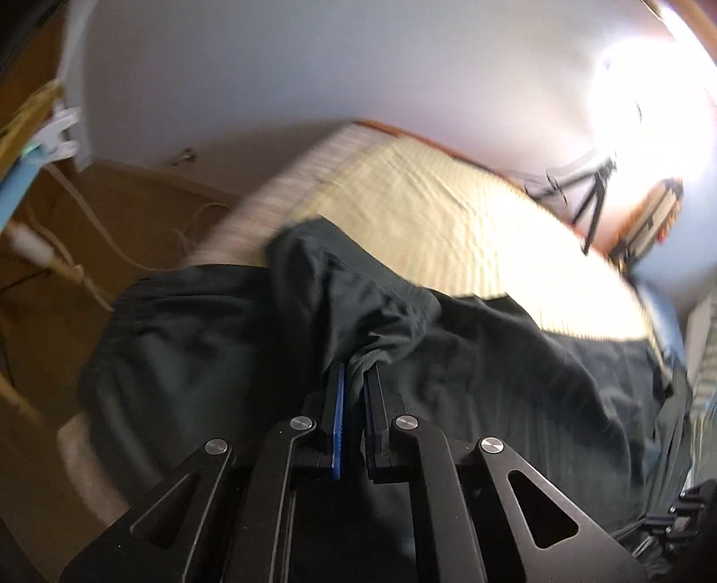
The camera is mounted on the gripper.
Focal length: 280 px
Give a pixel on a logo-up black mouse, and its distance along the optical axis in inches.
No logo-up black mouse in view.

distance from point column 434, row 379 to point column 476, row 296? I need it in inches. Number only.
2.8

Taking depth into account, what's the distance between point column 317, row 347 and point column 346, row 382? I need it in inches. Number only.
0.9

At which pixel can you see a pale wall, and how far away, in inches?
column 314, row 67, 15.1 inches

